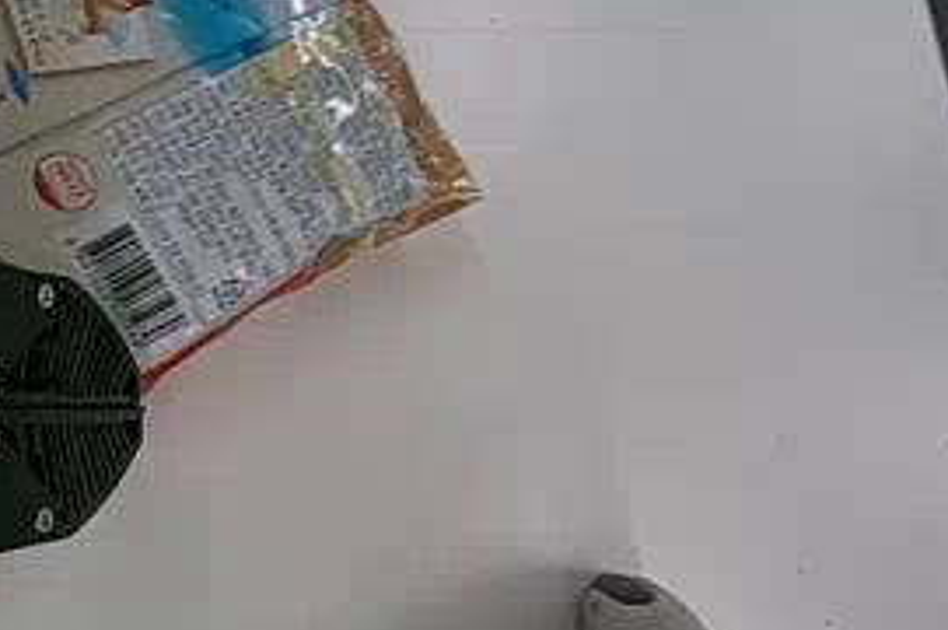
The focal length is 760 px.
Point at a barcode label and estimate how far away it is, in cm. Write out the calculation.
Pixel: (120, 267)
Edges: (99, 236), (163, 337)
Apparent size = √((163 − 99)² + (337 − 236)²) = 120 px
Actual size ≈ 3.1 cm
Distance from the camera = focal length × actual size ÷ apparent size = 760 × 3.1 ÷ 120 = 19.6 cm
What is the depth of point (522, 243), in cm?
30.5
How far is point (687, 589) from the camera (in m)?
0.32
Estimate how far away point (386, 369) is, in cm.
27.3
